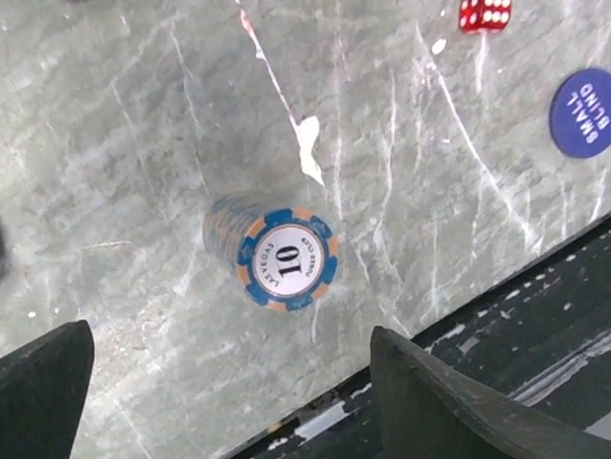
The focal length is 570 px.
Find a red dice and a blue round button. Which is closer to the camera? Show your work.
Red dice: at (488, 4), depth ≈ 26.5 cm
Blue round button: at (588, 103), depth ≈ 30.7 cm
Compare the depths: 26.5 < 30.7
Closer: red dice
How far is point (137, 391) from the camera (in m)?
0.28
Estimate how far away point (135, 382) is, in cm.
27.9
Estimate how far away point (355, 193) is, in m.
0.29
